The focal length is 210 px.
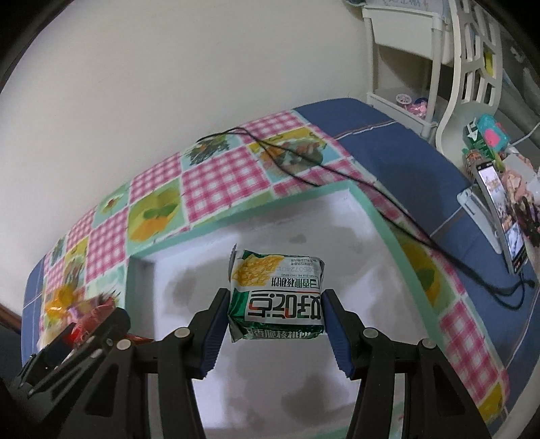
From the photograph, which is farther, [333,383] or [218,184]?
[218,184]

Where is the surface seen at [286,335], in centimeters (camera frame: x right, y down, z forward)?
(0.7, 5.3, 10.4)

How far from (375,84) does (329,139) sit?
35.2cm

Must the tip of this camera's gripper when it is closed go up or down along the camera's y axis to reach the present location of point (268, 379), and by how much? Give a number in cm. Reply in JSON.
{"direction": "down", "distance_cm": 8.9}

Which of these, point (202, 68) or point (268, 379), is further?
point (202, 68)

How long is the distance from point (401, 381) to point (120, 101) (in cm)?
58.5

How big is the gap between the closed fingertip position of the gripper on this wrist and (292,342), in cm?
7.1

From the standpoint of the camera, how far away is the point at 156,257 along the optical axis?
237 mm

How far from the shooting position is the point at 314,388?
143 mm

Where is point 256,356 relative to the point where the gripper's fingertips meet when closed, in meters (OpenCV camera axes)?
(-0.017, 0.071, 0.038)

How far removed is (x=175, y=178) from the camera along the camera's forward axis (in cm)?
32.7

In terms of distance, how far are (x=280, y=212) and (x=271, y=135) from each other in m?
0.191

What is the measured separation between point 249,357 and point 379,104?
0.605 metres

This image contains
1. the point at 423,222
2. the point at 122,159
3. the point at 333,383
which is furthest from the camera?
the point at 122,159

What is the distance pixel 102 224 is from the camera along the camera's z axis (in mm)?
313

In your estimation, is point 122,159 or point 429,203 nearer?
point 429,203

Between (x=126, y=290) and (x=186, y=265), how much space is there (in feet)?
0.275

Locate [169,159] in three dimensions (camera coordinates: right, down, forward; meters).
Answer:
(-0.215, -0.162, 0.368)

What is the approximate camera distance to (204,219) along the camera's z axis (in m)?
0.267

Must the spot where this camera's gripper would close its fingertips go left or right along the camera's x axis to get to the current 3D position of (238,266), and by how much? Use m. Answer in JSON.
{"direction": "left", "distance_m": 0.024}

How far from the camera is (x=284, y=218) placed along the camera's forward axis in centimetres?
23.9

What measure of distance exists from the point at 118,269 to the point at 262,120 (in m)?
0.383

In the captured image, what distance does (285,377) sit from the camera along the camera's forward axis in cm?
15.3

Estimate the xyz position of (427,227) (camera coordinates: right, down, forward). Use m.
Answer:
(0.188, -0.012, 0.203)

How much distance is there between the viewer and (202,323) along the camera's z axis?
0.081 meters

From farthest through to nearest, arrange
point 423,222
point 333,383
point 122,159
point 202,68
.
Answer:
point 122,159 → point 202,68 → point 423,222 → point 333,383

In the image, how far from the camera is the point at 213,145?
358mm
